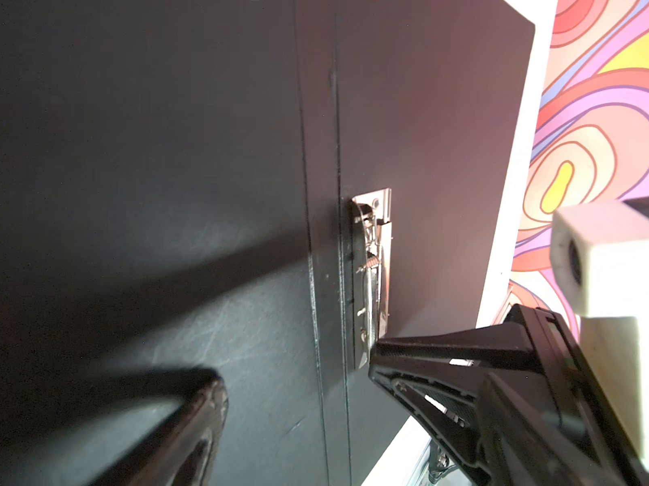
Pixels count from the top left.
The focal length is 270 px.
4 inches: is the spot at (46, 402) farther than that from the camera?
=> No.
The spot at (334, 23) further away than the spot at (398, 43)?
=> No.
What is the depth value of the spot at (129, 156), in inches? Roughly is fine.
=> ~3 inches.
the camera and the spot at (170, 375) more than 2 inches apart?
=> Yes.
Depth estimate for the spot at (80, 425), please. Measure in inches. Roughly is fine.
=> ~3 inches.
